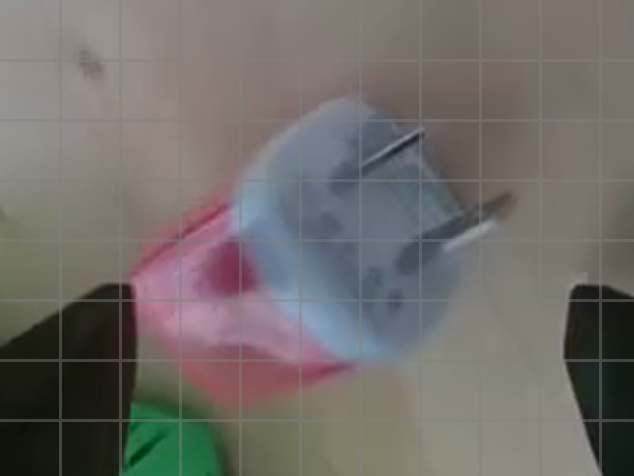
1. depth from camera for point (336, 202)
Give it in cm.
10.6 centimeters
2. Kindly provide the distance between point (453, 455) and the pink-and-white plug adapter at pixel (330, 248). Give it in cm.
5.6 centimeters
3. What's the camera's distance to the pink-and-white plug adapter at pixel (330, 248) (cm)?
10.4 centimeters
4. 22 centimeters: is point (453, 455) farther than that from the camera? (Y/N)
N
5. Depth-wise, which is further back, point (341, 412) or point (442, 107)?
point (341, 412)
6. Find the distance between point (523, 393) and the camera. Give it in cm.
13.1 centimeters
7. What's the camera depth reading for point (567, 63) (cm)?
10.1 centimeters
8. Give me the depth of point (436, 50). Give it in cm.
10.8 centimeters
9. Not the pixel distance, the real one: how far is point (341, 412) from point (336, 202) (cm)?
5.8 centimeters
